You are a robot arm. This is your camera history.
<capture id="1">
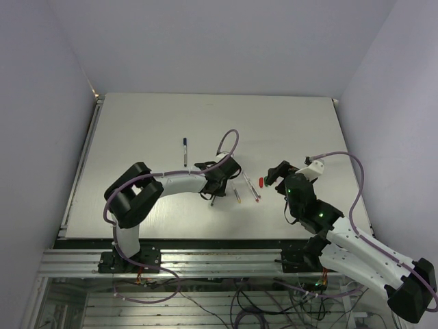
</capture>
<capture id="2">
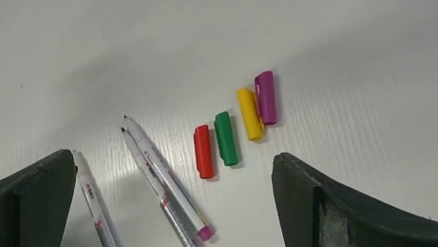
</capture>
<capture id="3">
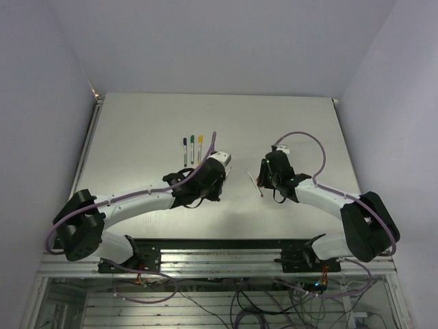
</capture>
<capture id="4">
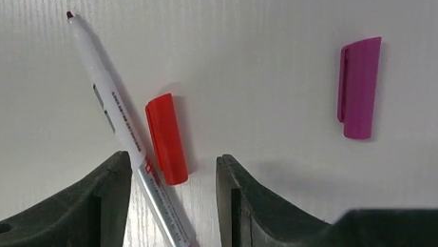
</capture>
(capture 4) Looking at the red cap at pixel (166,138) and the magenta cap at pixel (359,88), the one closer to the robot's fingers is the red cap.
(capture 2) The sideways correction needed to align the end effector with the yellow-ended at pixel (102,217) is 71 mm to the left.
